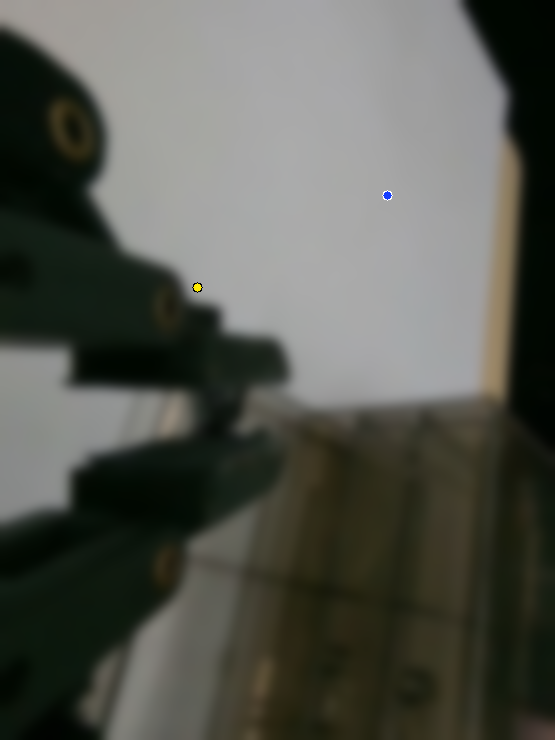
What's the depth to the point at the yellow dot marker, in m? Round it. 0.23 m
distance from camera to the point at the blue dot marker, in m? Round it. 0.36 m
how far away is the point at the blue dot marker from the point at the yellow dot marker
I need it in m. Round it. 0.19 m
